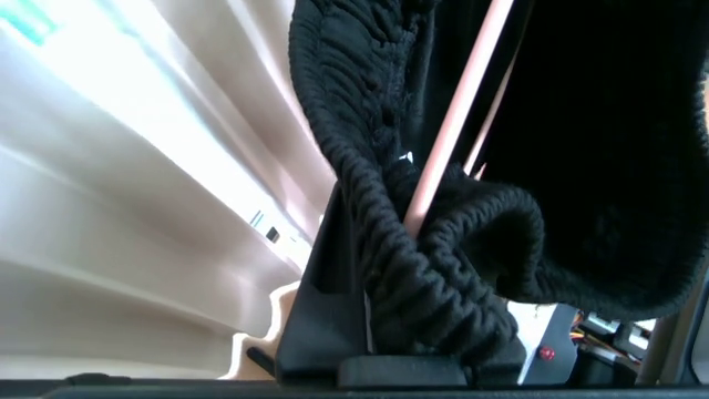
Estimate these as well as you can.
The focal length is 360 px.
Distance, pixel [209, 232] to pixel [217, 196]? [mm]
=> 96 mm.
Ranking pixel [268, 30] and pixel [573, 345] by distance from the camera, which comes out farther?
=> Pixel [573, 345].
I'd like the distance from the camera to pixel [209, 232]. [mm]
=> 828 mm.
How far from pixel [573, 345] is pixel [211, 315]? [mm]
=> 915 mm.
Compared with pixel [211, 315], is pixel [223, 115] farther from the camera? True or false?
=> False.
